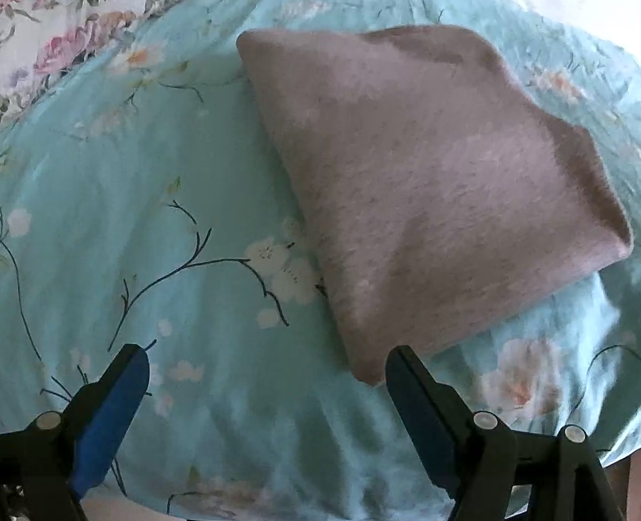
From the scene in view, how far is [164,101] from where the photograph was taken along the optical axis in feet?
0.948

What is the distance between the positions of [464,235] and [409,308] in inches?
2.06

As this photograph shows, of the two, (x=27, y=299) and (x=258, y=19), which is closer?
(x=27, y=299)

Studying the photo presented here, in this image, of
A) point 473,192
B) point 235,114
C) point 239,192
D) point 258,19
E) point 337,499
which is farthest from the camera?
point 258,19

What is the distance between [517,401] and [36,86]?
596 mm

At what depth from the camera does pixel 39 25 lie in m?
0.284

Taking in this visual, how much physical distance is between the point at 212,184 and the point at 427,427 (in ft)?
0.650

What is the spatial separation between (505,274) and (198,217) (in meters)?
0.179

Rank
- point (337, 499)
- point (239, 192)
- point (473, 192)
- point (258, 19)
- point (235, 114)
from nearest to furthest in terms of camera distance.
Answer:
point (337, 499), point (473, 192), point (239, 192), point (235, 114), point (258, 19)

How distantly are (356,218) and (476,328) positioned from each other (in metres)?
0.079

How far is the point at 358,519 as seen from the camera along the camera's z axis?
15.6 cm

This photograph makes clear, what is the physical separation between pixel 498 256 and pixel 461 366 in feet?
0.189

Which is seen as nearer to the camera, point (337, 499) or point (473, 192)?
point (337, 499)

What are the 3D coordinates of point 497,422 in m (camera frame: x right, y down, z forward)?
(0.047, 0.040, 0.074)

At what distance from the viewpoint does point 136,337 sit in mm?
160

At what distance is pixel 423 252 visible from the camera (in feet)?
0.545

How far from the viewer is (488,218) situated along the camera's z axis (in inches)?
7.02

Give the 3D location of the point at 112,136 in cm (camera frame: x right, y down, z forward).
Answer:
(-18.4, -11.3, 26.0)

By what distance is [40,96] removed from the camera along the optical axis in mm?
314

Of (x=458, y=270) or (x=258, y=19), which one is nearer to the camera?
(x=458, y=270)

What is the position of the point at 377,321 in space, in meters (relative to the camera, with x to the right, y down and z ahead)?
(0.025, 0.026, 0.150)

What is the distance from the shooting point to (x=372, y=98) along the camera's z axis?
0.214 metres

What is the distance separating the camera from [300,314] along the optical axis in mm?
171
